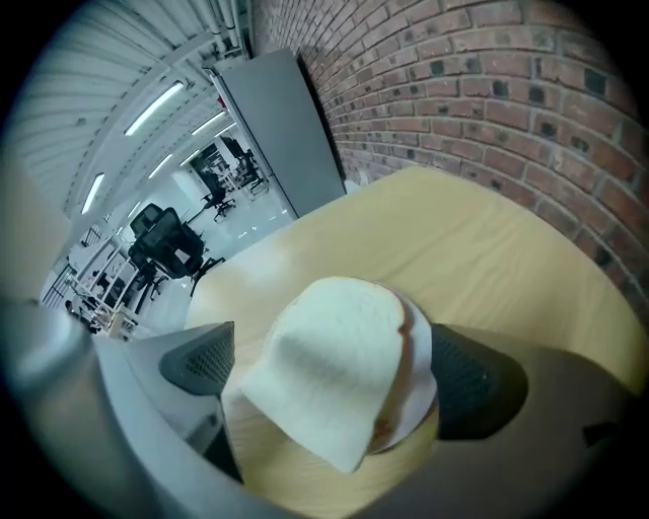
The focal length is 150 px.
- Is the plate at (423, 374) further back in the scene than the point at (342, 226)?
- no
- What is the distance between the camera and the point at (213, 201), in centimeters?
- Somewhere near 362.0 cm.
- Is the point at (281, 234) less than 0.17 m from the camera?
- no
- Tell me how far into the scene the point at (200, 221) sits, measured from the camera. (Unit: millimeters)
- Close to 3702 mm.
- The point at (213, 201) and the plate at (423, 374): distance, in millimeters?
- It's about 5053 mm.
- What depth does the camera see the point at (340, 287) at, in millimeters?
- About 165 mm.
